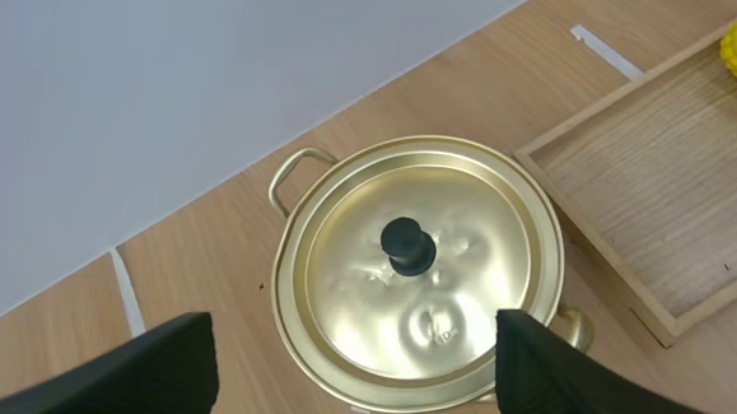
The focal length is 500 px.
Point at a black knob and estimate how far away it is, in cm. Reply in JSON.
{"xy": [407, 245], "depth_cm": 26.0}
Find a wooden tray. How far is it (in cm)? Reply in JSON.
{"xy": [673, 178], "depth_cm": 33.9}
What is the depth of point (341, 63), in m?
0.41
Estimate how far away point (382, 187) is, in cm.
31.8
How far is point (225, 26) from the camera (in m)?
0.34
